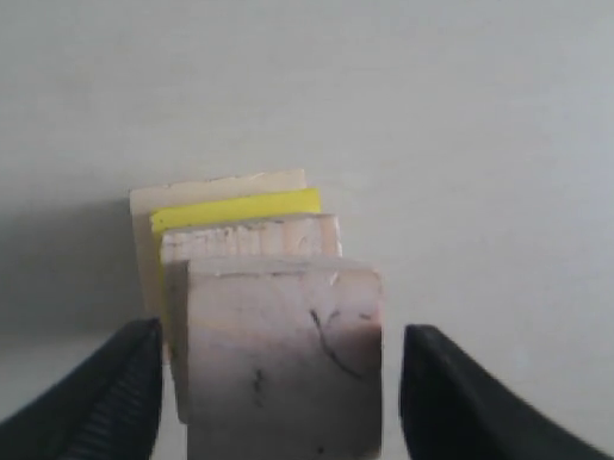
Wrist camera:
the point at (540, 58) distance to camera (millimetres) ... 376
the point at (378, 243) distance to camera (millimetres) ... 361
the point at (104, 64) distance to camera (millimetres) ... 328
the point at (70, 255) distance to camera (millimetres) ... 328
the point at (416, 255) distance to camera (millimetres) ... 365
